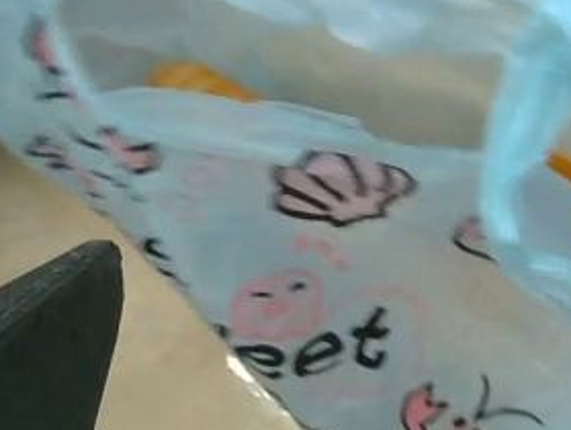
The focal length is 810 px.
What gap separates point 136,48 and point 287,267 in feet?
0.311

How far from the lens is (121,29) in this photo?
25.2 centimetres

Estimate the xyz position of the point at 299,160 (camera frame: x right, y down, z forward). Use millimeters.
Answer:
(5, -18, 266)

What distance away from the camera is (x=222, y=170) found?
26.7cm

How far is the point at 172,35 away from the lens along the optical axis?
253mm

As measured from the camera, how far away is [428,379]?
0.328m

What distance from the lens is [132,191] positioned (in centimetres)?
27.4

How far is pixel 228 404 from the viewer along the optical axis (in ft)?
1.599

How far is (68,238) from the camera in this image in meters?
0.556

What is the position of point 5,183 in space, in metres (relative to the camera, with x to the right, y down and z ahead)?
(-0.197, -0.023, 0.587)

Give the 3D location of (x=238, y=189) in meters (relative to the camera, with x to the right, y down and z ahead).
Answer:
(-0.015, -0.009, 0.272)

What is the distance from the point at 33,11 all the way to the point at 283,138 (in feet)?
0.277

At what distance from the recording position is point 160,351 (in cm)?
51.2

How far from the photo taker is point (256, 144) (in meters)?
0.260

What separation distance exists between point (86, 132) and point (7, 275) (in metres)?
0.340
